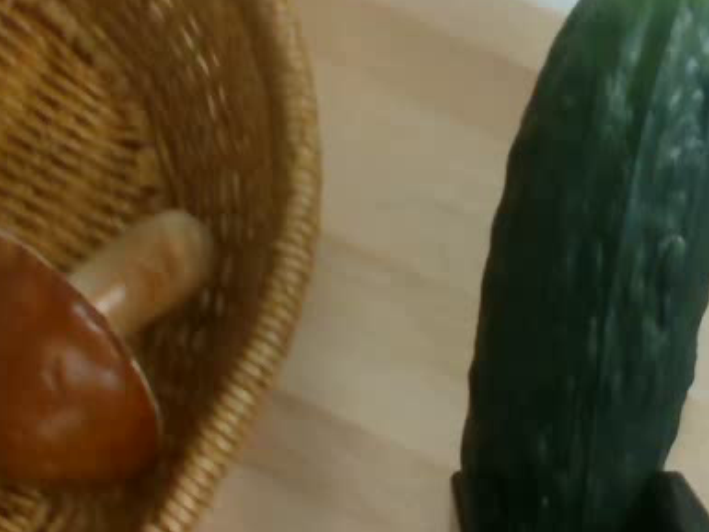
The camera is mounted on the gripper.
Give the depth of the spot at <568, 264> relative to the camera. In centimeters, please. about 15.4 cm
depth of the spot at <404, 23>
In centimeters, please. about 34.4 cm
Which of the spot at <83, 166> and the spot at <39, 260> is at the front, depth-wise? the spot at <39, 260>
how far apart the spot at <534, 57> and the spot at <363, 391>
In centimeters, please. about 11.5 cm
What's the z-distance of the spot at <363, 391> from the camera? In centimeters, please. about 31.8 cm
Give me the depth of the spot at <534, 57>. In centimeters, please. about 34.3 cm
